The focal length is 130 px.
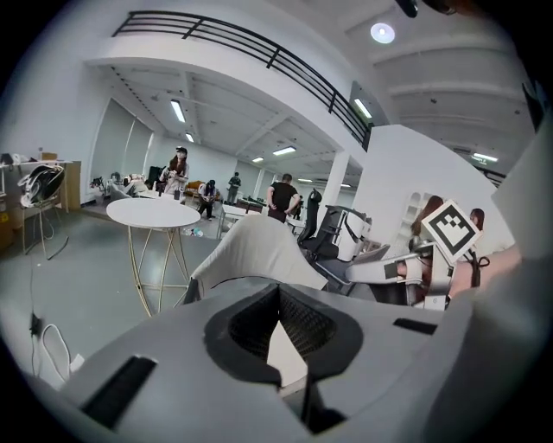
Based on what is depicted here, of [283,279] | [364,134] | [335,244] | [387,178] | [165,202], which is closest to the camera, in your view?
[283,279]

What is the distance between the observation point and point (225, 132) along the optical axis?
3830mm

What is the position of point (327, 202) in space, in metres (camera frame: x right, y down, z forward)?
(1.094, -0.392, 2.718)

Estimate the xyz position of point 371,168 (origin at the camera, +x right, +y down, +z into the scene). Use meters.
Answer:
(2.418, -1.338, 2.755)

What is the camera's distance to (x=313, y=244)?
163.8cm

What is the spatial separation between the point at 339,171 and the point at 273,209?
1689 mm

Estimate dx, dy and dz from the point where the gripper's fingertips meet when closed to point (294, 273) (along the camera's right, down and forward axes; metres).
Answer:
(0.068, 0.178, 0.434)

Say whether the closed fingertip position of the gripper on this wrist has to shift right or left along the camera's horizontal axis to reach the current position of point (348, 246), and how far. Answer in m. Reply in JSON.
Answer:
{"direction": "right", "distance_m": 1.149}

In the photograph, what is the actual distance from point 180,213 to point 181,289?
657 millimetres

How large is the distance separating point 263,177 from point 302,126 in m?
2.986

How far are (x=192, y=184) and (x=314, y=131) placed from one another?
5273mm

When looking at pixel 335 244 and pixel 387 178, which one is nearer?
pixel 335 244

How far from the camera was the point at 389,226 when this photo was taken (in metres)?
2.255

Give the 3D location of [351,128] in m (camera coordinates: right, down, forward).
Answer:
(1.858, -2.308, 2.595)

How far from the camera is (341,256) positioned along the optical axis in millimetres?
1982

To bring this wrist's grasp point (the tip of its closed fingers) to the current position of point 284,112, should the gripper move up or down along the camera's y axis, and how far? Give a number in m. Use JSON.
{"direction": "up", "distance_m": 1.929}

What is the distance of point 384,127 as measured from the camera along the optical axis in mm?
2430

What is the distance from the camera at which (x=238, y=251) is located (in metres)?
0.486

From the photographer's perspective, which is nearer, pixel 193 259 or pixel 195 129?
pixel 193 259

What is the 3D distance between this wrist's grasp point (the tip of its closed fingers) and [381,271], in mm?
136

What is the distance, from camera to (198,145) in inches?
180.83

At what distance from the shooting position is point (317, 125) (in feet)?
6.484

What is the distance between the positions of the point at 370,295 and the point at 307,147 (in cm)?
390.8

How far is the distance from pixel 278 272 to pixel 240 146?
549.1cm

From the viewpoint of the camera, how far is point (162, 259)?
1.037 m

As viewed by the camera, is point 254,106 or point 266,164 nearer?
point 254,106

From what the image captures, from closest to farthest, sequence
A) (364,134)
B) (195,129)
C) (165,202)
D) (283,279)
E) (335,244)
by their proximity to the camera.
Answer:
1. (283,279)
2. (165,202)
3. (335,244)
4. (364,134)
5. (195,129)
